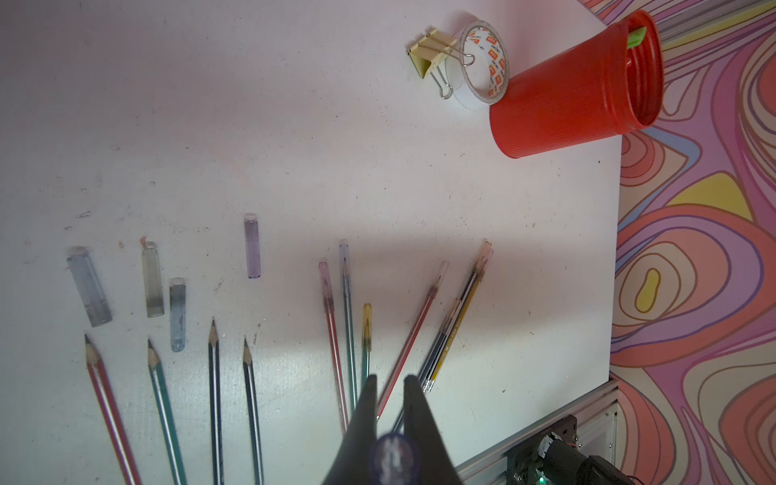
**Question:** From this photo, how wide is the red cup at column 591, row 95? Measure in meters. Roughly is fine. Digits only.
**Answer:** 0.10

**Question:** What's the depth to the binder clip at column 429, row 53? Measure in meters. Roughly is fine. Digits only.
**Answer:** 0.30

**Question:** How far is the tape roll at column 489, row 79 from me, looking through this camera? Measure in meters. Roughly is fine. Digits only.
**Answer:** 0.38

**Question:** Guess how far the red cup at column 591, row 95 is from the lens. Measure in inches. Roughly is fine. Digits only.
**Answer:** 11

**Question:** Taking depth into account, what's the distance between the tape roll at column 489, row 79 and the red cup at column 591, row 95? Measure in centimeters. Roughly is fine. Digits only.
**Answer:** 14

